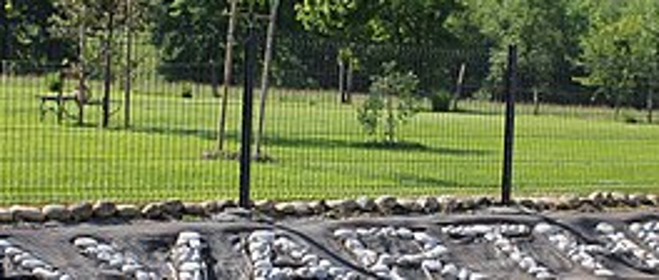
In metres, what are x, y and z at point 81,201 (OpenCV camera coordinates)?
(-2.37, 0.59, 12.21)

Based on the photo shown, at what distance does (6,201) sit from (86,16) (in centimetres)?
1588

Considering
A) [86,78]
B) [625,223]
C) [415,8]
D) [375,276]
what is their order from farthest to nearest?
[415,8], [86,78], [625,223], [375,276]

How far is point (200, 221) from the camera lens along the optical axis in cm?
1130

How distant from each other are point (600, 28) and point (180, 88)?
63.4m

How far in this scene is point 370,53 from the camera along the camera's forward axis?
54.7 feet

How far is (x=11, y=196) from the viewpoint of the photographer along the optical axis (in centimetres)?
1230

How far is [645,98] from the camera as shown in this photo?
26.2 metres

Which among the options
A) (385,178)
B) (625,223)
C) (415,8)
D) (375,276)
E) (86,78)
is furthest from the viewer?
(415,8)

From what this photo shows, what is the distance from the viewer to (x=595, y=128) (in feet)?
63.9

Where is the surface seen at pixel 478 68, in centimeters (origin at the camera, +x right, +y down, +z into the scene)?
(189, -91, 1662)

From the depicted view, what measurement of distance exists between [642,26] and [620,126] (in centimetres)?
5301

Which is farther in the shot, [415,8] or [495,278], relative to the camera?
[415,8]

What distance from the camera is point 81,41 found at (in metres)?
20.5

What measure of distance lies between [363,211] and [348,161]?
6932 mm

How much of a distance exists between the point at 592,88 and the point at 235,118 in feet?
18.7

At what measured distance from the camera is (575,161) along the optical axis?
64.8 ft

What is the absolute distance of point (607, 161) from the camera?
801 inches

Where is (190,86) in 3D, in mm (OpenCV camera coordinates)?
(-1693, -655, 15654)

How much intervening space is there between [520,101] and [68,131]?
752cm

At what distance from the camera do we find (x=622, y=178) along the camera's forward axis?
1795 centimetres

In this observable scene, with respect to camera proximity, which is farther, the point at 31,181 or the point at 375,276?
the point at 31,181
